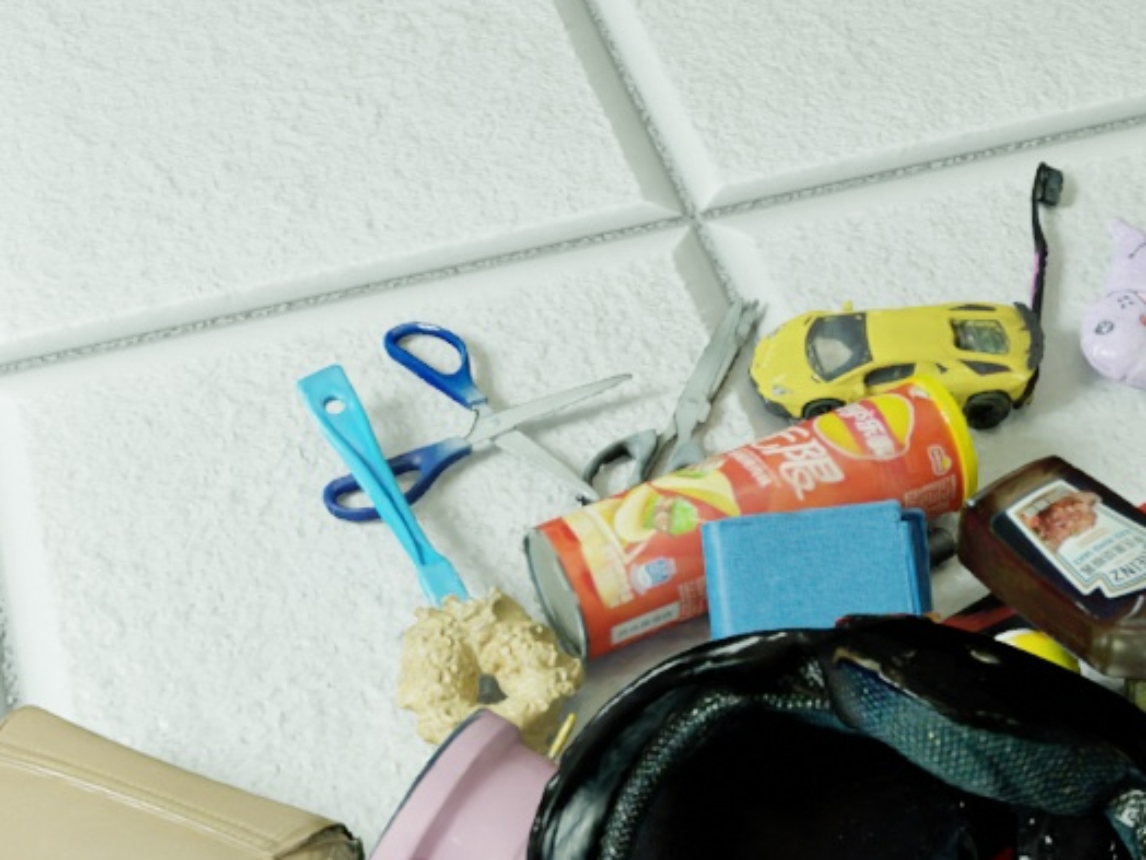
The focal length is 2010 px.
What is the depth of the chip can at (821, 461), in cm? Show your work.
Edge pixels: (537, 599), (968, 426)
Physical size parallel to the image plane: about 22.3 cm
Apparent size = sqrt((968 - 537)^2 + (599 - 426)^2) = 464 px
Depth = focal length * physical size / apparent size = 2010 * 22.3 / 464 = 96.6 cm
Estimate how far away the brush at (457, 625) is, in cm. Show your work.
Edge pixels: (297, 387), (560, 715)
Physical size parallel to the image plane: about 19.9 cm
Apparent size = sqrt((560 - 297)^2 + (715 - 387)^2) = 420 px
Depth = focal length * physical size / apparent size = 2010 * 19.9 / 420 = 95.2 cm
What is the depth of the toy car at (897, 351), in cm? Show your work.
Edge pixels: (751, 366), (1041, 366)
Physical size parallel to the image plane: about 15.2 cm
Apparent size = 1041 - 751 = 290 px
Depth = focal length * physical size / apparent size = 2010 * 15.2 / 290 = 105.4 cm
